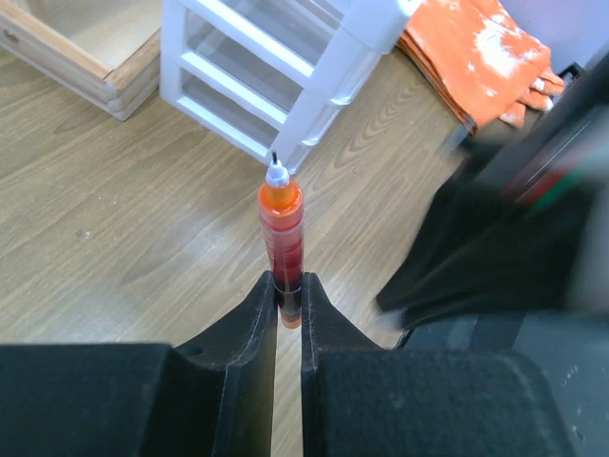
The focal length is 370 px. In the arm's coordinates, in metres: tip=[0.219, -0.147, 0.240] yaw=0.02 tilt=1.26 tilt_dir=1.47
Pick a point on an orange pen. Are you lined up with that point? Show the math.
Orange pen: pixel (280, 194)
Spot straight below the gripper: (216, 334)
Gap right in the picture ~ -0.025 m, ignoring height (the point only appears right of the landing spot because of the viewpoint)
Gap up in the picture ~ 0.000 m
Picture right, in the arm's axes = (cos(yaw), sin(yaw)) = (cos(0.02), sin(0.02)) = (1.000, 0.020)
Picture up, in the arm's axes = (-sin(yaw), cos(yaw)) = (-0.020, 1.000)
Move = gap right * picture right + gap up * picture up = -0.025 * (1.000, 0.020) + 0.000 * (-0.020, 1.000) = (-0.025, -0.001) m
Target = tip + move = (0.219, -0.147) + (-0.025, -0.001) = (0.194, -0.148) m
Length of the move = sqrt((-0.025)**2 + (-0.001)**2) = 0.025 m
Lined up (within 0.02 m)? 0.025 >= 0.02, so no
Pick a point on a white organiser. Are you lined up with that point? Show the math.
White organiser: pixel (265, 71)
Spot straight below the gripper: (216, 334)
Gap right in the picture ~ 0.009 m
Gap up in the picture ~ 0.212 m
Picture right, in the arm's axes = (cos(yaw), sin(yaw)) = (cos(0.02), sin(0.02)) = (1.000, 0.020)
Picture up, in the arm's axes = (-sin(yaw), cos(yaw)) = (-0.020, 1.000)
Move = gap right * picture right + gap up * picture up = 0.009 * (1.000, 0.020) + 0.212 * (-0.020, 1.000) = (0.005, 0.212) m
Target = tip + move = (0.219, -0.147) + (0.005, 0.212) = (0.224, 0.065) m
Length of the move = sqrt(0.005**2 + 0.212**2) = 0.212 m
Lined up (within 0.02 m)? 0.212 >= 0.02, so no
